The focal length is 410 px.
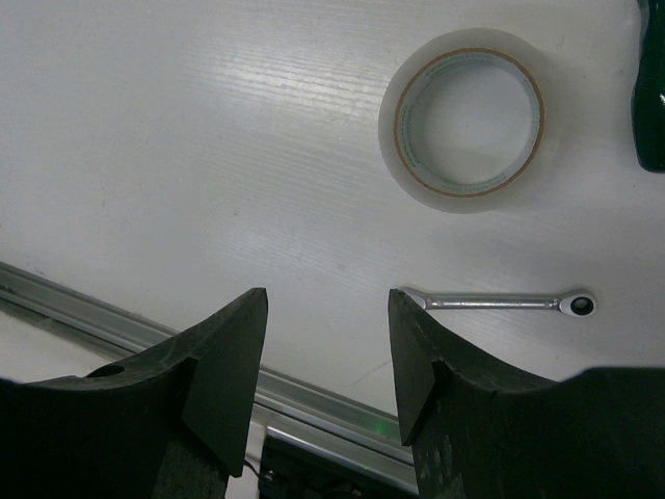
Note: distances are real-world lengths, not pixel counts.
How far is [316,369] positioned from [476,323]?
14.5 cm

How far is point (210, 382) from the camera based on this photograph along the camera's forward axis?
8.9 cm

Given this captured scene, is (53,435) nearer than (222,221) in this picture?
Yes

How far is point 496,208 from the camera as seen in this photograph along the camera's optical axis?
0.272 meters

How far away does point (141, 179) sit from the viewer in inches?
14.27

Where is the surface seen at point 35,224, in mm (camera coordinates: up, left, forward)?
(24, 322, 424)

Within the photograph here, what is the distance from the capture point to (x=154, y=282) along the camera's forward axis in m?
0.393

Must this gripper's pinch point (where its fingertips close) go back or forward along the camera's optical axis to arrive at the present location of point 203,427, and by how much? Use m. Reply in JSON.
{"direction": "back", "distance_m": 0.065}

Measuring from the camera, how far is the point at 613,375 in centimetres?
3.3

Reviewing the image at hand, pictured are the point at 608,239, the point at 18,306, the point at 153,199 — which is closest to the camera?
the point at 608,239

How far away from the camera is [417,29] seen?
25.7 cm

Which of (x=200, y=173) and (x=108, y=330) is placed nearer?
(x=200, y=173)

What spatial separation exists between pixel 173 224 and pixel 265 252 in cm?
9.4

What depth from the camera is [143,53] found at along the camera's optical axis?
0.326m

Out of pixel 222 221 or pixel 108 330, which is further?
pixel 108 330

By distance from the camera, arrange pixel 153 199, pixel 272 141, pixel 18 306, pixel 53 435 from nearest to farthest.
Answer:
pixel 53 435, pixel 272 141, pixel 153 199, pixel 18 306

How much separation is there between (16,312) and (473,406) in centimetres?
59.0

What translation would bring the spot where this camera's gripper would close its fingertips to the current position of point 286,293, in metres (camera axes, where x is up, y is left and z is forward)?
(-0.021, 0.041, 0.197)

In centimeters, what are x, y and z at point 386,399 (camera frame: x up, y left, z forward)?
(-13.0, -3.7, 34.4)

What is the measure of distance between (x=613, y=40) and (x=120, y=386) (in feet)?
0.932

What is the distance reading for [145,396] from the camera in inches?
2.38

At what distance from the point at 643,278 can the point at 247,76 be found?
30.3cm

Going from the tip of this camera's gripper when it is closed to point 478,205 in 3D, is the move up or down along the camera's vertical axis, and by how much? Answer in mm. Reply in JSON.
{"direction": "up", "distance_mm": 43}

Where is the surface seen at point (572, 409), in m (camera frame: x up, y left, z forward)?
(-0.015, -0.021, 0.036)

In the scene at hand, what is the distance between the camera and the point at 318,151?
0.987 feet

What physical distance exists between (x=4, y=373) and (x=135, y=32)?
18.49 inches

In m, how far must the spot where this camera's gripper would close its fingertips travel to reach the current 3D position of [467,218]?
0.164
